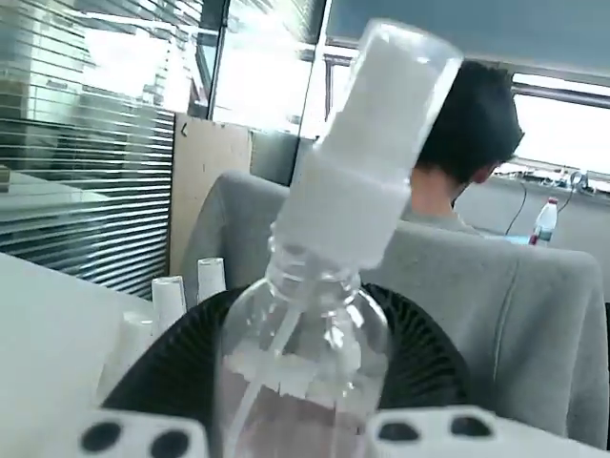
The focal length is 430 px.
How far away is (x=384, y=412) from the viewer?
77mm

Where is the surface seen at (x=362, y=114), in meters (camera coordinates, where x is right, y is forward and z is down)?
(0.009, 0.077, -0.020)

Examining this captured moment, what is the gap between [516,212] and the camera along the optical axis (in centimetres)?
224.0

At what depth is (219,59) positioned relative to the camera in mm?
1352

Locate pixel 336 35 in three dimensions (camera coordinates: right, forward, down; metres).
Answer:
(0.126, 2.279, -1.022)

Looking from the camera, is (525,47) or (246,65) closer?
(246,65)

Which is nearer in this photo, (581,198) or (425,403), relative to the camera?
(425,403)

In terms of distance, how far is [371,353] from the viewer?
0.328 feet

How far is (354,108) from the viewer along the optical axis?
7.7 centimetres

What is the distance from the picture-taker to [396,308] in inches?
4.27

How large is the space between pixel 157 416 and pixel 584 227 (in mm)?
2514

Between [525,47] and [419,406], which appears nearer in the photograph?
[419,406]

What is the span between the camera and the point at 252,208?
546mm

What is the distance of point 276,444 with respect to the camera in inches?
4.04

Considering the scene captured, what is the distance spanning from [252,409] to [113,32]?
1.094 meters

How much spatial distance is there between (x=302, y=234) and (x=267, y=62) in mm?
1671

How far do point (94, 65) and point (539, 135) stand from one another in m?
2.126
